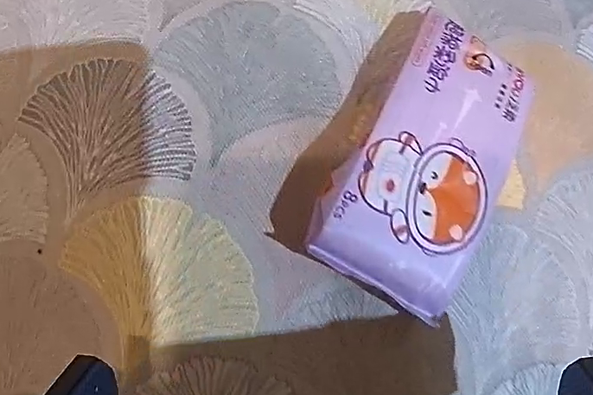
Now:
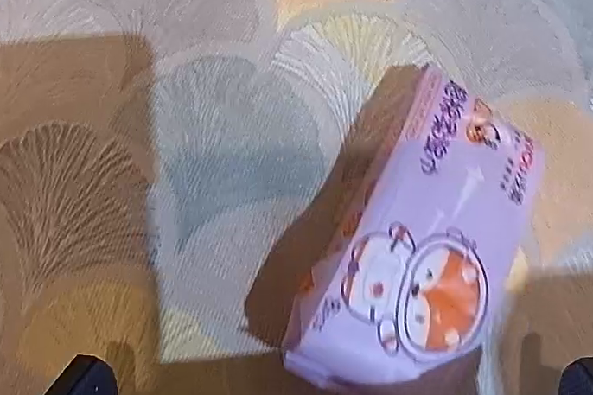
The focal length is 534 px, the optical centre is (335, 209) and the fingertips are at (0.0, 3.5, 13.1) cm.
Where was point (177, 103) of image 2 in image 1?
[209, 40]
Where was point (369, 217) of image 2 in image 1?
[381, 125]
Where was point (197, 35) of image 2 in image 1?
out of view
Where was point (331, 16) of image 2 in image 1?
out of view
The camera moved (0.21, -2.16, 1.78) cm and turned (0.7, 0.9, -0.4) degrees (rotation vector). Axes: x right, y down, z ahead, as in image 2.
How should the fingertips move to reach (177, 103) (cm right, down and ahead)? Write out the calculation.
Match in image 1: (209, 40)
Lens distortion: too large to triangulate
Depth ≈ 13.9 cm
Right of the camera ≈ -4.3 cm
Down from the camera ≈ -2.9 cm
From the fingertips = (right, down, depth) - fingertips = (-4.3, -2.9, 13.9) - (0.0, 3.5, 13.1) = (-4.3, -6.4, 0.8) cm
Would the fingertips close on that exact spot? no
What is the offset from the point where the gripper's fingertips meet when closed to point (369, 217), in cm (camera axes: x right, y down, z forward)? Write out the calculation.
Match in image 1: (381, 125)
Lens distortion: small
Corrected for the turn = (381, 125) rotated by (-0.7, -0.9, 0.4) degrees = (373, 132)
Disparity in y = 132 - 217 = -85 px
Pixels from centre = 132 - 209 = -77 px
Depth = (focal length × move down - pixels from centre × move ahead) / disparity = (534 × (-2.16) - (-77) × 1.78) / (-85) = (-1153.44 - (-137.06)) / (-85) = -1016.38 / (-85) = 12.0 cm
Right of the camera = (x - centre x) × depth / focal length = (369 - 335) × 12.0 / 534 = 0.8 cm
Down from the camera = (y - centre y) × depth / focal length = (217 - 209) × 12.0 / 534 = 0.2 cm
From the fingertips = (right, down, depth) - fingertips = (0.8, 0.2, 12.0) - (0.0, 3.5, 13.1) = (0.8, -3.3, -1.1) cm
Would the fingertips close on that exact spot? no
